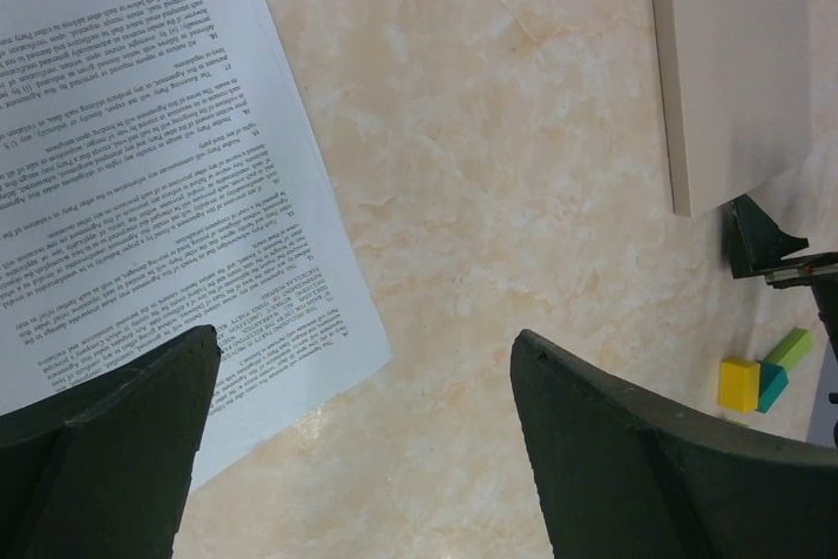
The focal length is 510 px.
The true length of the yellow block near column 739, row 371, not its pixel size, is 0.054m.
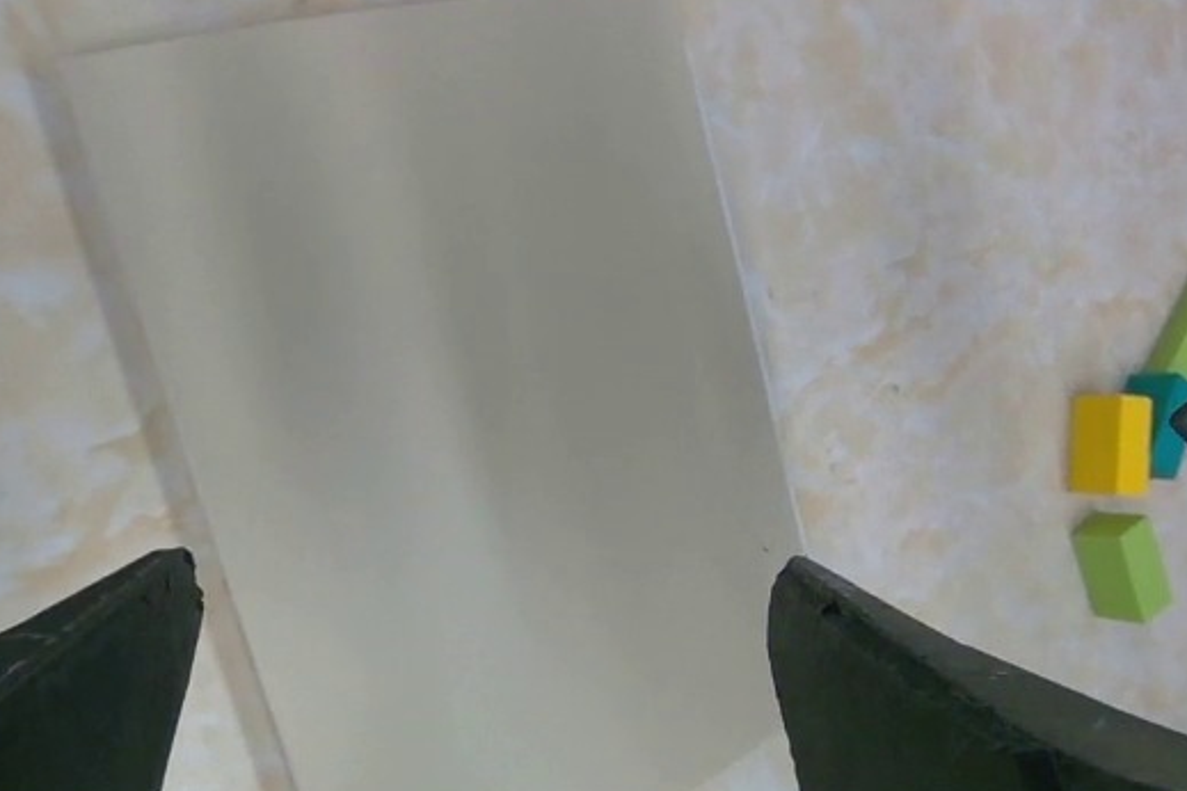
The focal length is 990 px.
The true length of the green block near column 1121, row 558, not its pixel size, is 0.056m.
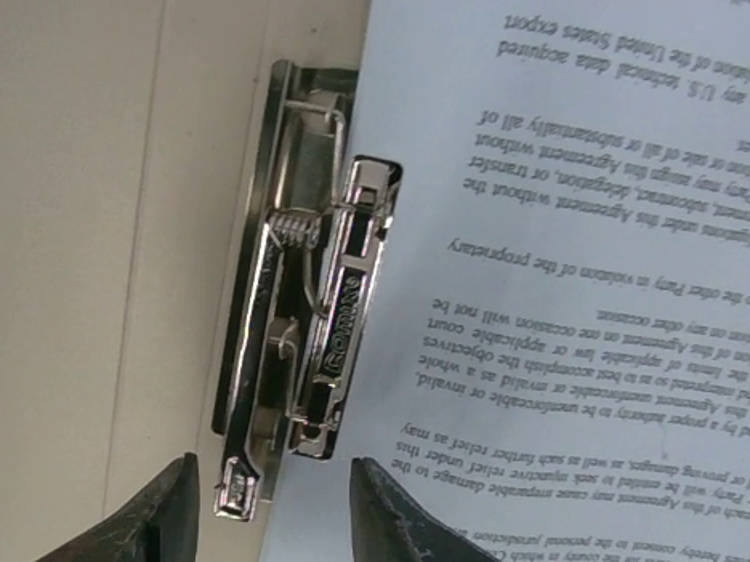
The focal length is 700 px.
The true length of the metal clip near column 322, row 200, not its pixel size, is 0.098m.
